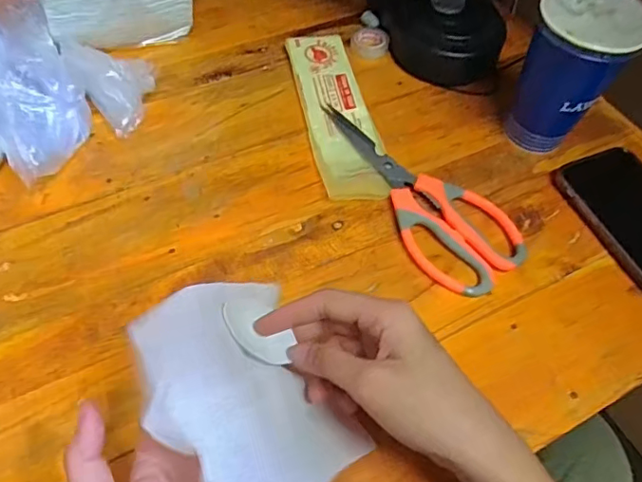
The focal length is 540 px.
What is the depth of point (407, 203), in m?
0.427
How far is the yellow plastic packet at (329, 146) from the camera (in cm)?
47.0
